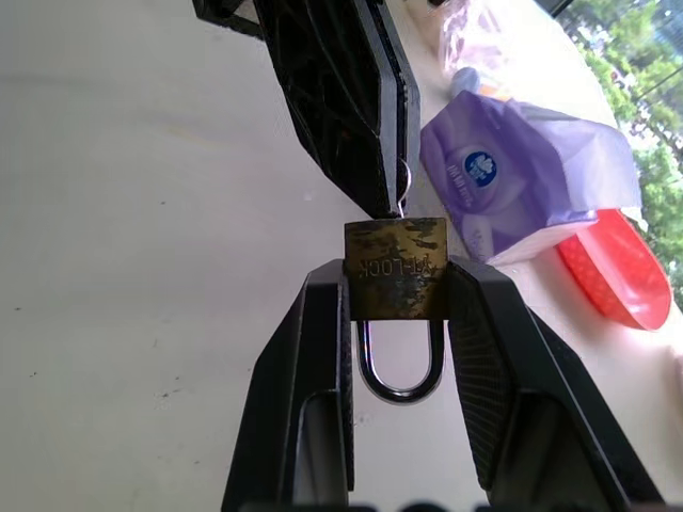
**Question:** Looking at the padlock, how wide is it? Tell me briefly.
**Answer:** Somewhere near 0.022 m.

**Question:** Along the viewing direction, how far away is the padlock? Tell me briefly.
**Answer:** Roughly 0.094 m.

